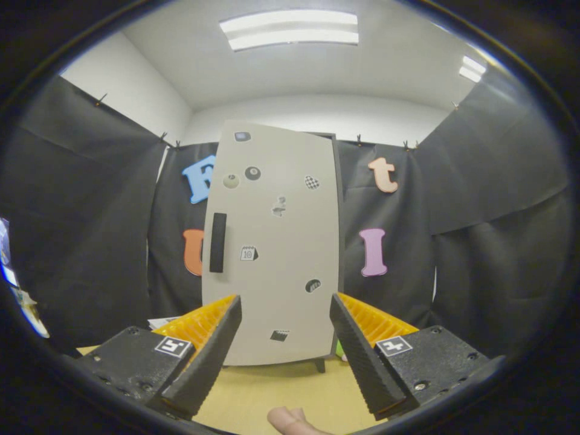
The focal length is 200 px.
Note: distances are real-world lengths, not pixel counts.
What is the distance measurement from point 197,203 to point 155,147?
643mm

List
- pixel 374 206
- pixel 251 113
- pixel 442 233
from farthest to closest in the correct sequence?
pixel 251 113 → pixel 374 206 → pixel 442 233

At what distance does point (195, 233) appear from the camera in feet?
3.61

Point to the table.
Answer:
(277,393)

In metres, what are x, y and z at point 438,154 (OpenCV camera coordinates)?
(0.863, -0.418, 0.812)

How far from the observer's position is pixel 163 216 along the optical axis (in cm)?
110.9

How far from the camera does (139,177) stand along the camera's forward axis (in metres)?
0.99

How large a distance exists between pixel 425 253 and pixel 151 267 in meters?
1.79

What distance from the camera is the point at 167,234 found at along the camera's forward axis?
108.9cm

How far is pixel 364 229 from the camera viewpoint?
3.700 feet

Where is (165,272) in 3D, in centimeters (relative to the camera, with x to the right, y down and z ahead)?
(-80.5, 41.3, 103.0)

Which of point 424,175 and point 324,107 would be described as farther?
point 324,107

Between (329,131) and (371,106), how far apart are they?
658mm

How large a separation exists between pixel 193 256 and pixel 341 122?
5.466 ft

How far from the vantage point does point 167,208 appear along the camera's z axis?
113.3 centimetres

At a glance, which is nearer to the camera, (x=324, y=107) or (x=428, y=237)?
(x=428, y=237)

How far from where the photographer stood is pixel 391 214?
110.0cm

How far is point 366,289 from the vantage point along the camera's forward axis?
1.06 m

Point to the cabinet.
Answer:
(277,247)
